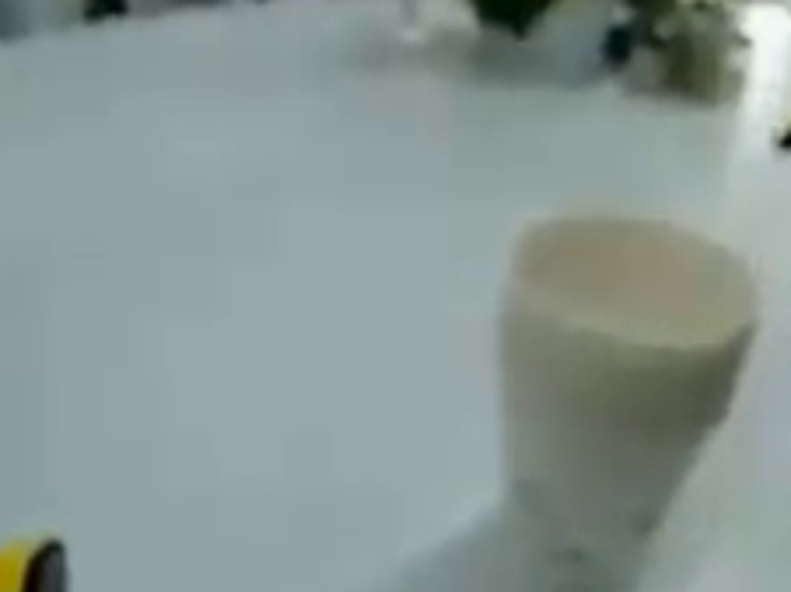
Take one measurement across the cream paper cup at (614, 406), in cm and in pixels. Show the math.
Actual span ≈ 6.4 cm
Edge pixels: (502, 406), (726, 406)
Apparent span = 726 - 502 = 224 px
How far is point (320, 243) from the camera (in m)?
0.457
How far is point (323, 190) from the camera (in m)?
0.526
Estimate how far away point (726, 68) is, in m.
0.834
